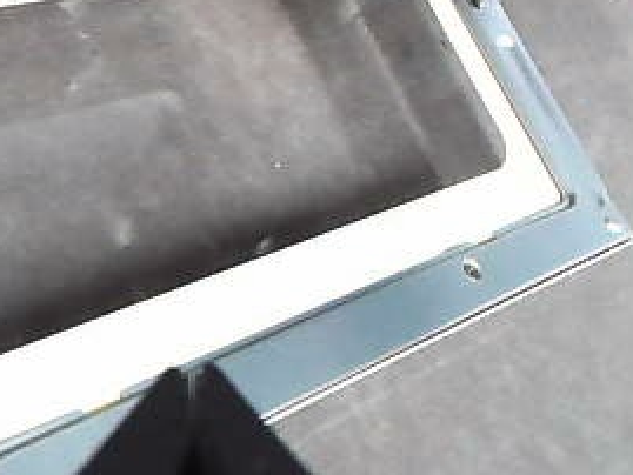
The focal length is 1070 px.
Is it the spot at 589,31 or the spot at 318,104 that's farther from the camera? Format: JSON -> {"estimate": "spot at 589,31"}
Now find how far the spot at 48,212 is from the spot at 201,5. Use centimeters. No need to be exact. Format: JSON -> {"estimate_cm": 11}
The spot at 48,212 is it farther from camera than the spot at 577,121? Format: JSON -> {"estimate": false}
Out of the spot at 361,12 and the spot at 34,323, which is closer in? Format: JSON -> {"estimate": "spot at 34,323"}
Report the depth value at the spot at 201,5. Use centimeters. No need to be exact. Format: JSON -> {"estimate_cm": 38}
